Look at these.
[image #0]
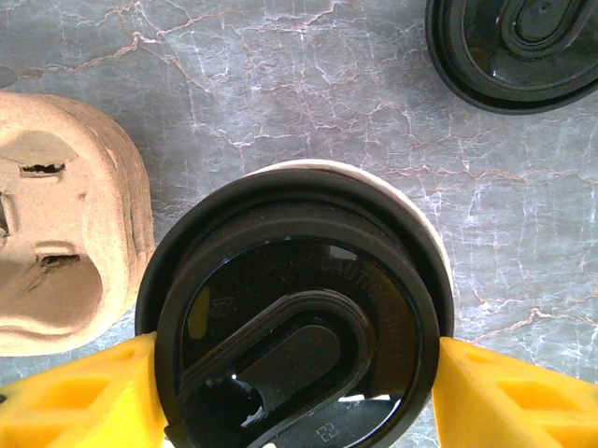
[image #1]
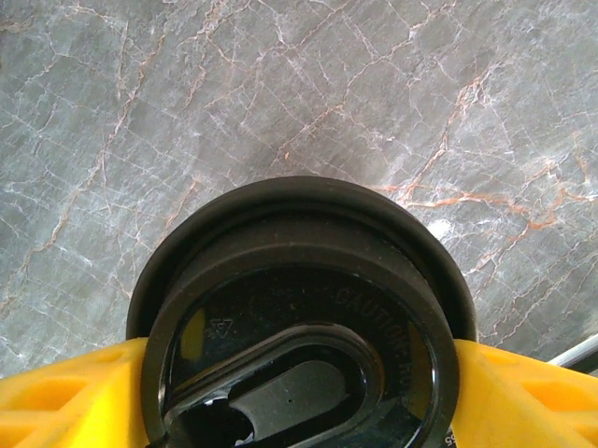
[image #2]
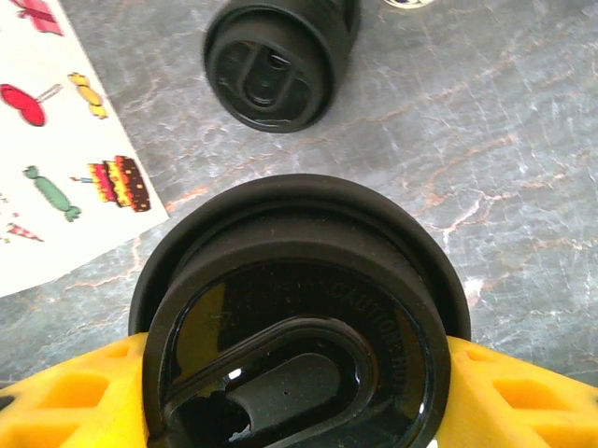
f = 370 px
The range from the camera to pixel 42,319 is 37.9 cm.
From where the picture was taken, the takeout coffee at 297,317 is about 7.9 cm away.
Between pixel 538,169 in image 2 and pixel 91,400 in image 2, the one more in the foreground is pixel 91,400 in image 2.
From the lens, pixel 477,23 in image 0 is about 14.8 cm away.
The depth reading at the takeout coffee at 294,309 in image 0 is 8.4 cm.
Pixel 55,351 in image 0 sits 15.4 cm from the camera.
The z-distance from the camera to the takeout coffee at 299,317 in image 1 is 7.8 cm.
